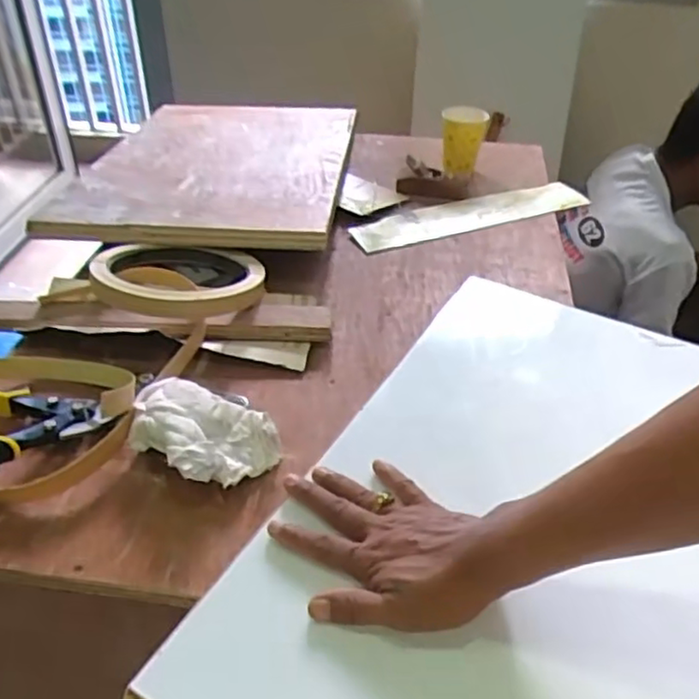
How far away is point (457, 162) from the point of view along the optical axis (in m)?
1.079

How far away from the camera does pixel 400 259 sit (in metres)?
0.887

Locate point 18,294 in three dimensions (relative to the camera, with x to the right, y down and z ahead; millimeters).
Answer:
(-1117, -186, 2307)

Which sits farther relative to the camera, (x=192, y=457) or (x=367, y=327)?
(x=367, y=327)

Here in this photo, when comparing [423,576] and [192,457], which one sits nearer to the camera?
[423,576]

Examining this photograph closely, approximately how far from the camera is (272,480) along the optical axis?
595 mm

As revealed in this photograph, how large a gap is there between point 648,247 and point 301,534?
103.7cm

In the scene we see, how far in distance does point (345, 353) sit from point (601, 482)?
372mm

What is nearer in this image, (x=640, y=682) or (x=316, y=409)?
(x=640, y=682)

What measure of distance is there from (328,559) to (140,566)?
14.7 centimetres

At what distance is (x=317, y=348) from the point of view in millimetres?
730

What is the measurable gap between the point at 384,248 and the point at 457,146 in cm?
26.9

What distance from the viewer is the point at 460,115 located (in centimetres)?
106.4

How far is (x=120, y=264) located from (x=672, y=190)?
109.7 cm

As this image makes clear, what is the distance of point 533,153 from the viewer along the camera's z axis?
3.929 feet

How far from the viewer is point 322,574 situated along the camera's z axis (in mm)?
493

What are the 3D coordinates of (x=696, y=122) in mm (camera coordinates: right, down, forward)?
(663, -433, 1305)

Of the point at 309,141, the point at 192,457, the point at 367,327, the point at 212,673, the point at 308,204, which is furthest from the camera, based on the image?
the point at 309,141

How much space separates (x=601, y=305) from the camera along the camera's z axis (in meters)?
1.350

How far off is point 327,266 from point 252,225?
0.374 ft

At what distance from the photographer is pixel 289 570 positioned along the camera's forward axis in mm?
496

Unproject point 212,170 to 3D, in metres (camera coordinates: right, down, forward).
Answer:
(-0.202, -0.264, 1.004)

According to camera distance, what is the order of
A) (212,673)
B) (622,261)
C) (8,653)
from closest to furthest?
(212,673) < (8,653) < (622,261)
